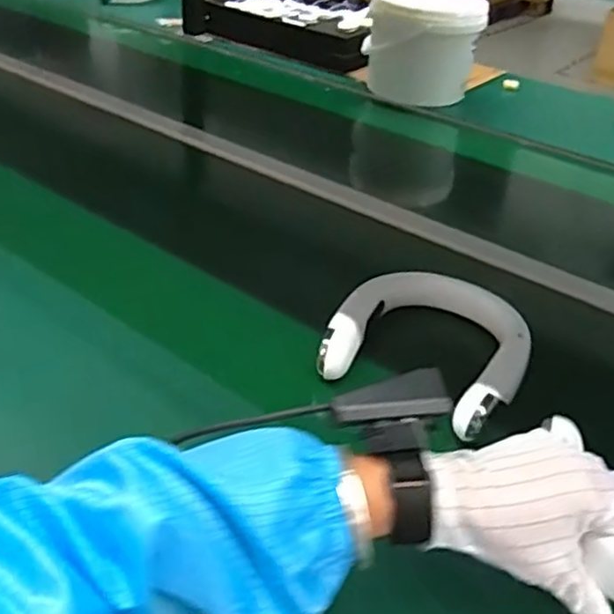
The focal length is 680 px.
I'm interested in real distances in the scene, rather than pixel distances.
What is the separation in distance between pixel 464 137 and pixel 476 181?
110.6cm

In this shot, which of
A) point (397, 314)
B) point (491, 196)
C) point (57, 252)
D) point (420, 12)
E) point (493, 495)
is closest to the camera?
point (493, 495)

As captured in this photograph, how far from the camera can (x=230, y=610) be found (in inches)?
14.48

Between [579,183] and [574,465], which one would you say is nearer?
[574,465]

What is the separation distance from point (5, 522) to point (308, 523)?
0.152 m

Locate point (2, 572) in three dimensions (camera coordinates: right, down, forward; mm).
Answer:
(-137, 118, 315)

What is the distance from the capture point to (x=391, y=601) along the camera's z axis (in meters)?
0.481

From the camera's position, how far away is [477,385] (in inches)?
24.31

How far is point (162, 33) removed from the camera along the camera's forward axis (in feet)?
5.659

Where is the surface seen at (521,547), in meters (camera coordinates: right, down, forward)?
(0.118, 0.131, 0.391)

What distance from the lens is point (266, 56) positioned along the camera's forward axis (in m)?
1.568

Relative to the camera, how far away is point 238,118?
1670 millimetres

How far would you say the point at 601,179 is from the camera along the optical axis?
48.96 inches

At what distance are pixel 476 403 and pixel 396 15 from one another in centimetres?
95.9

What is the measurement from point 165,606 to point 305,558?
0.080 metres

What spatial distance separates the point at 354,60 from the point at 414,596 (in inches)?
50.31

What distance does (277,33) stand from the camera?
1606 millimetres

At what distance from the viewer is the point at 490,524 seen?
39.2cm

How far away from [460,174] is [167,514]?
2225mm

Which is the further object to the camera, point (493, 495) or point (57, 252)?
point (57, 252)

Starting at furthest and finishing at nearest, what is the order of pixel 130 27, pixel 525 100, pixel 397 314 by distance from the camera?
pixel 130 27
pixel 525 100
pixel 397 314

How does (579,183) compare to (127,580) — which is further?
(579,183)

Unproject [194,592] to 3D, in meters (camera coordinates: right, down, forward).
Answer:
(-0.058, 0.145, 0.363)
